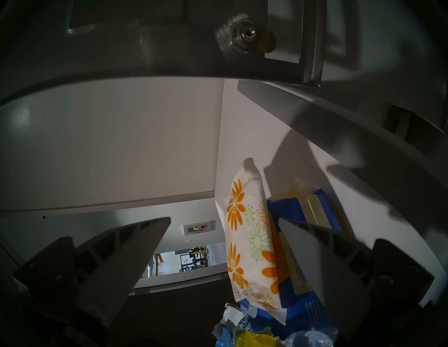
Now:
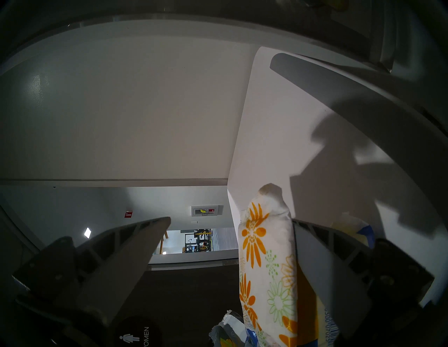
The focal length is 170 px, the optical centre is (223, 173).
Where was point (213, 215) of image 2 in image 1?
[207, 231]
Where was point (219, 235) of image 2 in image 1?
[215, 252]
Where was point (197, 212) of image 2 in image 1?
[189, 230]
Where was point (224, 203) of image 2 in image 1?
[215, 218]
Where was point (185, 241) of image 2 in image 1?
[181, 262]
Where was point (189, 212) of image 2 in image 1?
[182, 231]
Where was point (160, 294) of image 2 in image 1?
[162, 315]
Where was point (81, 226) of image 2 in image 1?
hidden
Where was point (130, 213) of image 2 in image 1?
hidden
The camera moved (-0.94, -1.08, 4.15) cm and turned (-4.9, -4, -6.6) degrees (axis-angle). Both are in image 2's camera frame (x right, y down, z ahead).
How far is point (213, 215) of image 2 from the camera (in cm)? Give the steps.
Same point in image 1: (207, 231)
Lens distortion: small
With the camera's turn undone = (207, 231) rotated by (4.9, 4, 6.6) degrees = (214, 213)
Parallax in y = 213 − 215 = -2 px, too small to triangulate
Depth ≈ 364.2 cm
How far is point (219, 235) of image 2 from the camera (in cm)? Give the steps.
Same point in image 1: (215, 252)
Lens distortion: small
With the camera's turn undone = (215, 252) rotated by (4.9, 4, 6.6) degrees = (219, 234)
Parallax in y = 234 − 235 = -1 px, too small to triangulate
Depth ≈ 463.9 cm
